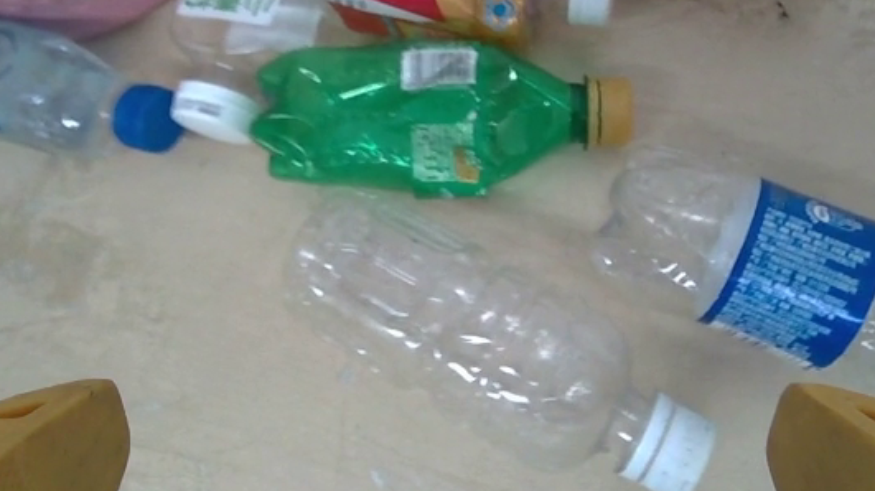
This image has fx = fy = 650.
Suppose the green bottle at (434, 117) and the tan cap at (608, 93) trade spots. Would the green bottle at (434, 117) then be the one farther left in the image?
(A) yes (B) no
(B)
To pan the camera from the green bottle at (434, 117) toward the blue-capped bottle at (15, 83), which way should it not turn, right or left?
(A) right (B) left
(A)
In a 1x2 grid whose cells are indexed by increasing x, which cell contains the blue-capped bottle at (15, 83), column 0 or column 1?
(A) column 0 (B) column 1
(A)
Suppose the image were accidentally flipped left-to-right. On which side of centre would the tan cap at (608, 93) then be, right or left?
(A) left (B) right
(A)
